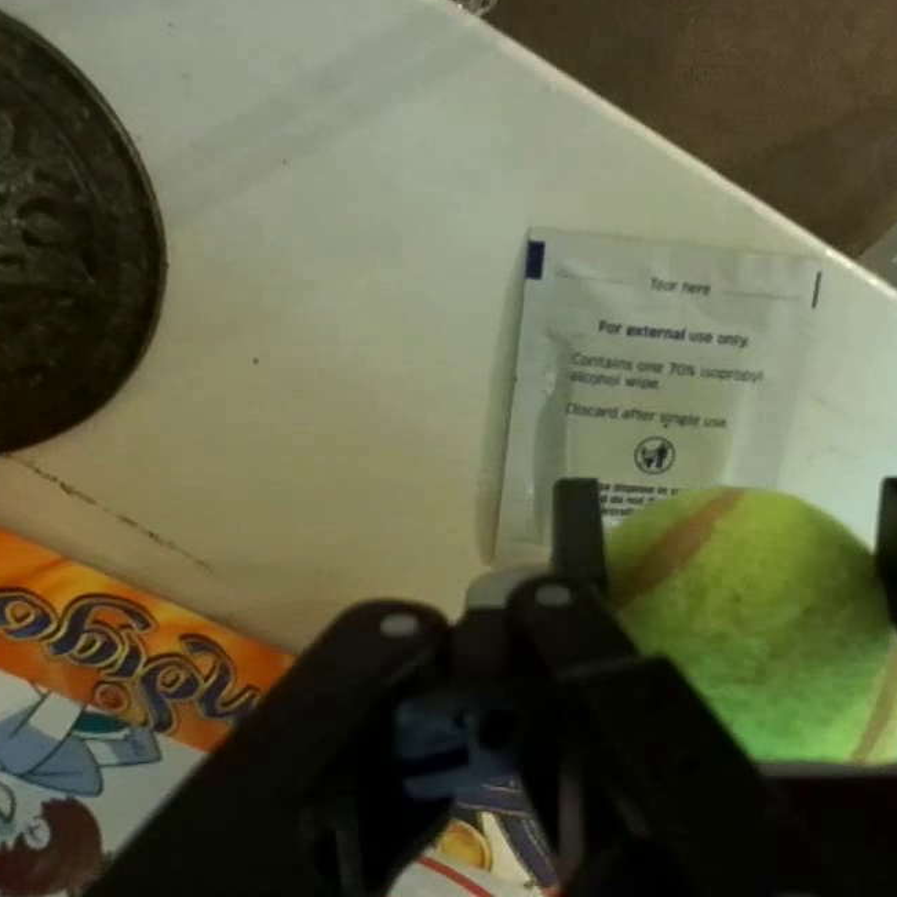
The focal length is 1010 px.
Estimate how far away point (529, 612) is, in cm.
12.3
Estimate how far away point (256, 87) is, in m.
0.193
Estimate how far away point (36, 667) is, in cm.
18.9
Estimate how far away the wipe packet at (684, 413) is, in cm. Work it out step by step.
Physical size ≈ 6.2 cm
Endpoints: (512, 395), (786, 424)
Apparent size = √((786 - 512)² + (424 - 395)²) = 276 px
Depth = focal length · physical size / apparent size = 1010 · 6.2 / 276 = 22.7 cm
